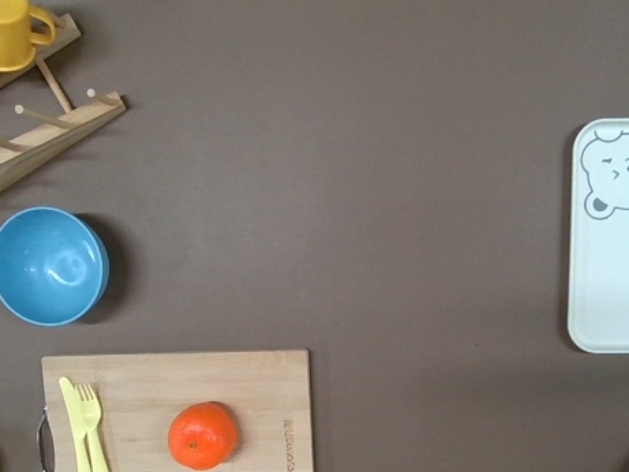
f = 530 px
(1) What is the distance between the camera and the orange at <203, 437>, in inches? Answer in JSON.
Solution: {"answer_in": 23.1}
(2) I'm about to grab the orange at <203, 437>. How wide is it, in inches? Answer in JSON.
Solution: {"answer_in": 3.0}
